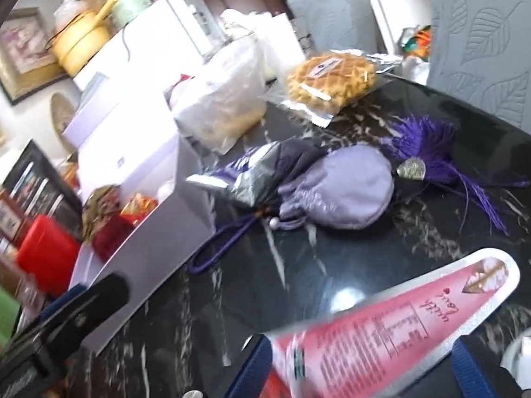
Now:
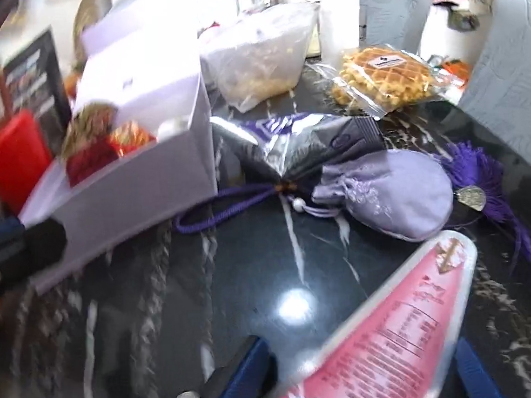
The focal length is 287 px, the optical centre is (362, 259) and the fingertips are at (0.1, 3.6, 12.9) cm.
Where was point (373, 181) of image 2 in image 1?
[315, 187]
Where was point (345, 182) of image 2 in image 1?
[298, 195]
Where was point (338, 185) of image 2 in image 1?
[294, 199]
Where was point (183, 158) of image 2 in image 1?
[179, 214]
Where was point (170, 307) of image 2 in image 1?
[196, 331]
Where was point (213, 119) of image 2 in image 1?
[189, 178]
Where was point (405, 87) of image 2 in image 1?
[345, 85]
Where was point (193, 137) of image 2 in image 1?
[180, 196]
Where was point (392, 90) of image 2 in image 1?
[334, 93]
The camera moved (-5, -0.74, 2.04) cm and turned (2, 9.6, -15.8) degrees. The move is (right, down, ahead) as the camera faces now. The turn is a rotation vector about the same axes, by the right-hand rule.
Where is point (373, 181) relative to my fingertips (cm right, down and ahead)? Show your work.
Same point in image 1: (315, 187)
Lens distortion: small
Without the rotation = (315, 187) rotated by (-2, -9.6, 15.8) degrees = (286, 178)
Disparity in x = 286 - 373 = -87 px
Pixels from centre = 286 - 362 = -76 px
Depth = (focal length * move right - pixels from centre * move ahead) / disparity = (287 * (-5) - (-76) * 2.04) / (-87) = (-1435 - (-155.04)) / (-87) = -1279.96 / (-87) = 14.7 cm
Right of the camera = (x - centre x) * depth / focal length = (373 - 362) * 14.7 / 287 = 0.6 cm
Down from the camera = (y - centre y) * depth / focal length = (181 - 259) * 14.7 / 287 = -4.0 cm
Offset = (right, down, depth) - fingertips = (0.6, -4.0, 14.7) - (0.1, 3.6, 12.9) = (0.5, -7.6, 1.8) cm
Would closing now pinch that exact spot? no
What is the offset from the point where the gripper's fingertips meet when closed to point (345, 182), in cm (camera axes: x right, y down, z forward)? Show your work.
Same point in image 1: (298, 195)
Lens distortion: small
Without the rotation = (298, 195) rotated by (-2, -9.6, 15.8) degrees = (266, 180)
Disparity in x = 266 - 345 = -79 px
Pixels from centre = 266 - 362 = -96 px
Depth = (focal length * move right - pixels from centre * move ahead) / disparity = (287 * (-5) - (-96) * 2.04) / (-79) = (-1435 - (-195.84)) / (-79) = -1239.16 / (-79) = 15.7 cm
Right of the camera = (x - centre x) * depth / focal length = (345 - 362) * 15.7 / 287 = -0.9 cm
Down from the camera = (y - centre y) * depth / focal length = (182 - 259) * 15.7 / 287 = -4.2 cm
Offset = (right, down, depth) - fingertips = (-0.9, -4.2, 15.7) - (0.1, 3.6, 12.9) = (-1.0, -7.8, 2.8) cm
Would closing now pinch that exact spot? no
